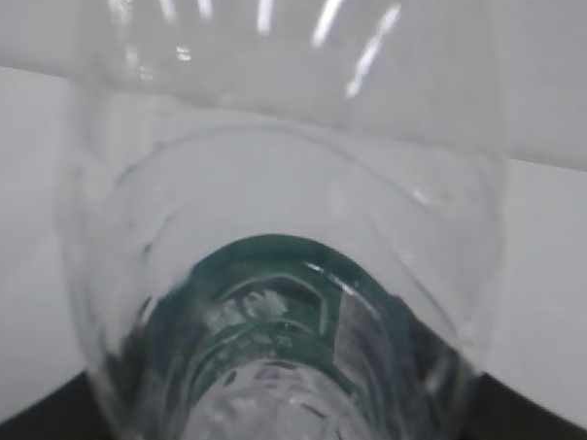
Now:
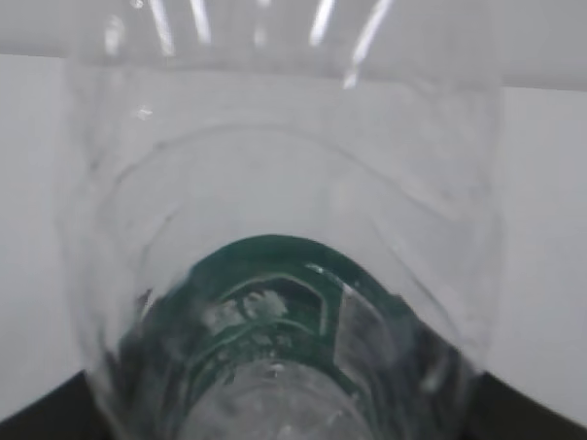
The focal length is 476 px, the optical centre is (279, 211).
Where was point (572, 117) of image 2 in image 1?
[530, 187]
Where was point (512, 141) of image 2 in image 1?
[479, 202]
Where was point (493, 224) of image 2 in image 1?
[455, 265]
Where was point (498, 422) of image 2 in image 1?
on the gripper
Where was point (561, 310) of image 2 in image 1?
[493, 329]
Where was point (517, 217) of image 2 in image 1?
[473, 261]
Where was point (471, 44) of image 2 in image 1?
[459, 118]
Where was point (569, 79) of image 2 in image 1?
[535, 154]
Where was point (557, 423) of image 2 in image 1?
on the gripper
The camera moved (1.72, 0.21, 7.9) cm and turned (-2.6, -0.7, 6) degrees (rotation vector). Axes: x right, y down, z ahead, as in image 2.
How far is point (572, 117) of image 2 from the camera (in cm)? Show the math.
In image 1: (530, 187)
Lens distortion: small
Without the rotation = (530, 187) rotated by (2.6, 0.7, -6) degrees = (534, 138)
Shift in x = 534 − 572 = -38 px
Pixels from centre = 534 − 279 = 255 px
Depth = (focal length × move right − pixels from centre × move ahead) / shift = (476 × 1.72 − 255 × 7.9) / (-38) = (818.72 − 2014.5) / (-38) = -1195.78 / (-38) = 31.5 cm
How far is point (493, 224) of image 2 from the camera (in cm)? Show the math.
In image 1: (455, 265)
Lens distortion: small
Without the rotation = (455, 265) rotated by (2.6, 0.7, -6) degrees = (465, 224)
Shift in x = 465 − 493 = -28 px
Pixels from centre = 465 − 279 = 186 px
Depth = (focal length × move right − pixels from centre × move ahead) / shift = (476 × 1.72 − 186 × 7.9) / (-28) = (818.72 − 1469.4) / (-28) = -650.68 / (-28) = 23.2 cm
